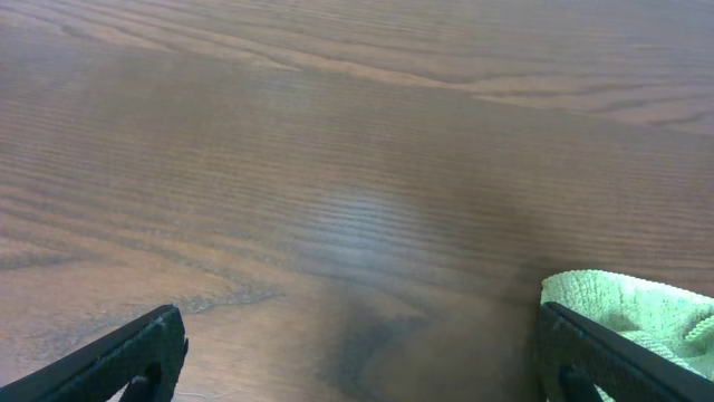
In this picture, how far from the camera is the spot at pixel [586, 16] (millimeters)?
364mm.
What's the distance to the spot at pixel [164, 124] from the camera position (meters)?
0.253m.
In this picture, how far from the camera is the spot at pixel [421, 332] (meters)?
0.190m.
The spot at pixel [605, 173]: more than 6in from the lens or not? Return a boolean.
True
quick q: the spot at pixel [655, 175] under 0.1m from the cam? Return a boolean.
False
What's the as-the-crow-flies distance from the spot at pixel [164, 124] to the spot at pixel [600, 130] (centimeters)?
32.6cm.
